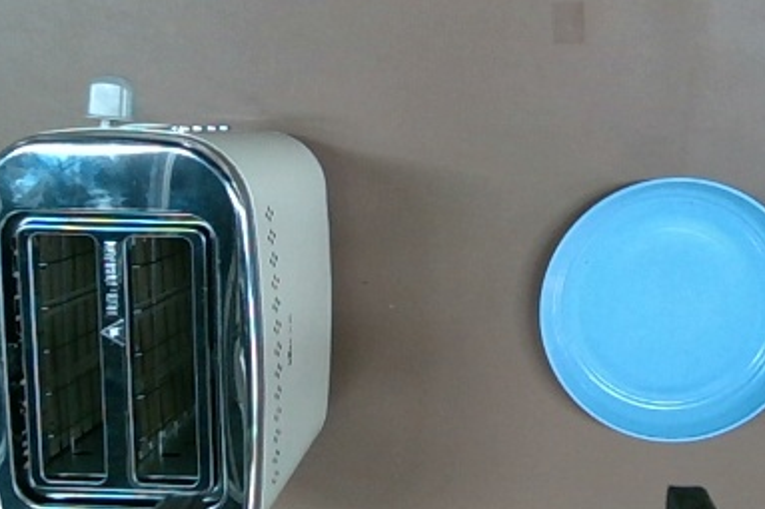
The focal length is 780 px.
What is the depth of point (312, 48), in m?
0.573
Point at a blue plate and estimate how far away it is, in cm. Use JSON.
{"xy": [674, 304], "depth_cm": 58.2}
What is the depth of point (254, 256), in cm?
41.3
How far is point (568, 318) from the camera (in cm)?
58.1
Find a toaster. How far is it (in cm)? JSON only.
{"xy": [154, 256], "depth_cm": 43.3}
